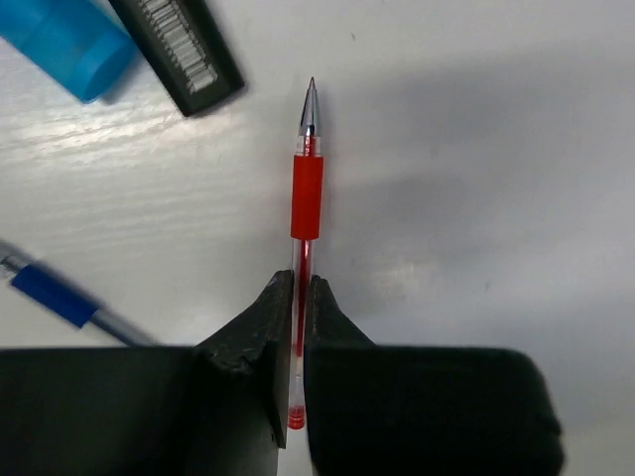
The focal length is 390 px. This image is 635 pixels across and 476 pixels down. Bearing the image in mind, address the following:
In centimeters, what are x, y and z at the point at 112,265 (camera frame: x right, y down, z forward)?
(-7.9, 0.9, 14.9)

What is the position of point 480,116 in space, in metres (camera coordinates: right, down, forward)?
(0.062, -0.048, 0.148)

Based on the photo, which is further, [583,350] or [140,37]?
[583,350]

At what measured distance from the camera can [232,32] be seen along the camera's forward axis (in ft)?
0.434

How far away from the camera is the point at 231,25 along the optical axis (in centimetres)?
13.2

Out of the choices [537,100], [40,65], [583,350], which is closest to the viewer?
[40,65]

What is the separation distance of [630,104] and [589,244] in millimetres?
57

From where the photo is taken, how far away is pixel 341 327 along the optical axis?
9.2cm

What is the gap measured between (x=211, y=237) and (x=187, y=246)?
1.0 centimetres

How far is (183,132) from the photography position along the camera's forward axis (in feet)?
0.457

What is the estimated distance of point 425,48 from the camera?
0.139m

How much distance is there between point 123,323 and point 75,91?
0.087 metres

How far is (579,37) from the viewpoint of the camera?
143mm

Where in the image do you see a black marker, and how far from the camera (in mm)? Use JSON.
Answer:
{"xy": [185, 49], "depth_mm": 122}

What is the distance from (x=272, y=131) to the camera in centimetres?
14.2

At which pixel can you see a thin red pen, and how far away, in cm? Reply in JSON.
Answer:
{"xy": [308, 193], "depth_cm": 13.3}

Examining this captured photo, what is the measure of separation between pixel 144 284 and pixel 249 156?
65mm

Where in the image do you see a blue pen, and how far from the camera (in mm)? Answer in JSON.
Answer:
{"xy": [55, 296], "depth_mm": 143}

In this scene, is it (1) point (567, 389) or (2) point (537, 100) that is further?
(1) point (567, 389)

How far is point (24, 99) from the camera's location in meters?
0.132
